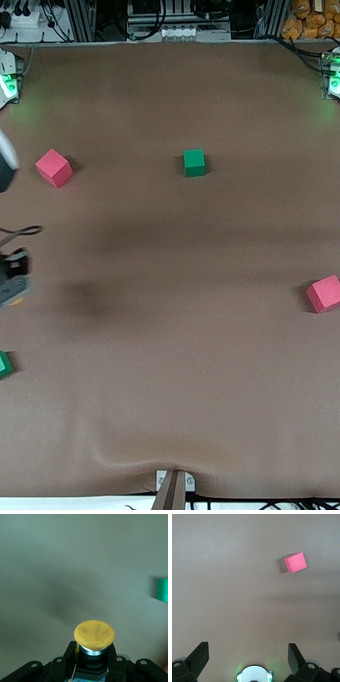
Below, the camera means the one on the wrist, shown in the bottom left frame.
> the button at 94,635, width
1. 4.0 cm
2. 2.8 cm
1. 4.0 cm
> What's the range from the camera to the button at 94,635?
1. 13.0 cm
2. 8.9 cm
1. 13.0 cm
